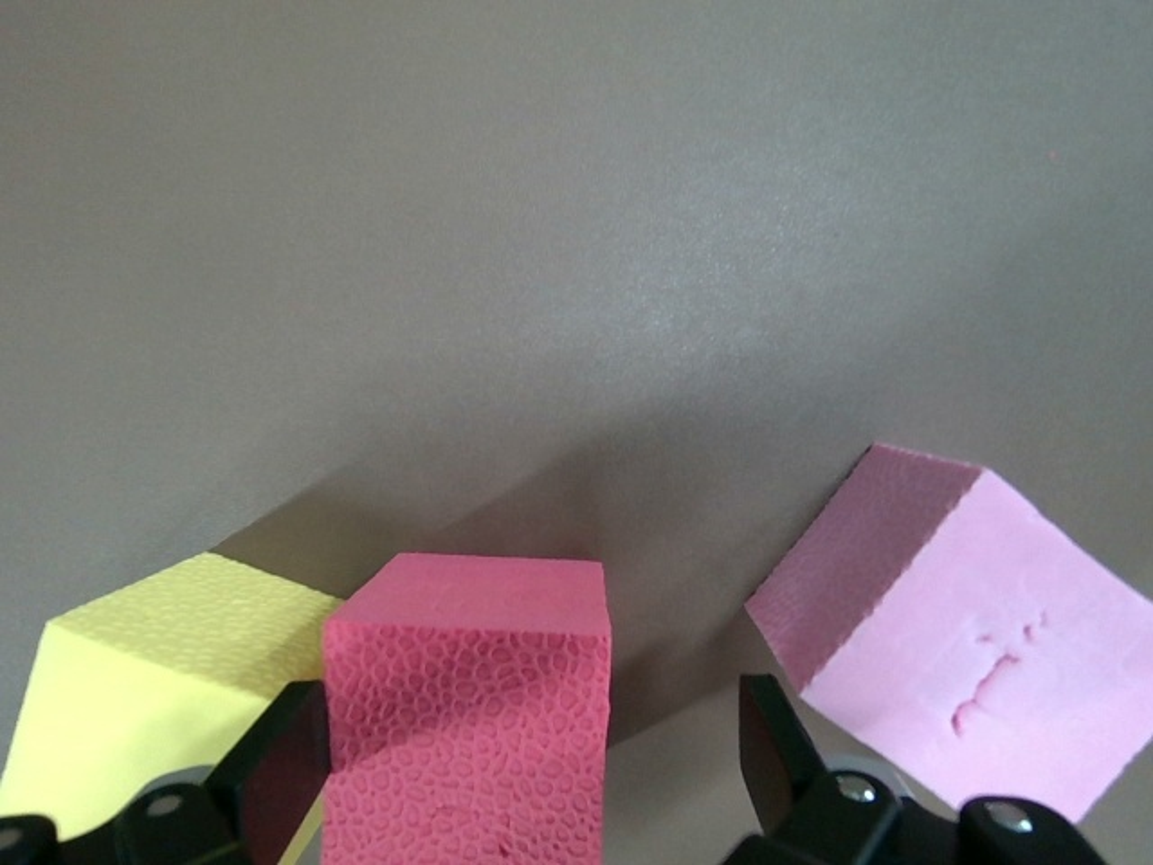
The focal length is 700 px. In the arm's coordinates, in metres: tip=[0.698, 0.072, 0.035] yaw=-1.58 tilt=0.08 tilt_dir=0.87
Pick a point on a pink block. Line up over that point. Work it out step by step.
Pink block: at (465, 662)
Spot straight below the gripper: (535, 689)
Error right in the picture ≈ -0.011 m
Error up in the picture ≈ 0.016 m
Picture right, in the arm's axes = (cos(yaw), sin(yaw)) = (cos(-1.58), sin(-1.58)) = (-0.009, -1.000)
Picture up, in the arm's axes = (-sin(yaw), cos(yaw)) = (1.000, -0.009)
Move = error right × picture right + error up × picture up = -0.011 × (-0.009, -1.000) + 0.016 × (1.000, -0.009) = (0.016, 0.011) m
New position = tip + move = (0.698, 0.072) + (0.016, 0.011) = (0.714, 0.083) m
Length of the move = √(0.016² + 0.011²) = 0.019 m
Already lined up (within 0.02 m)? 0.019 < 0.02, so yes
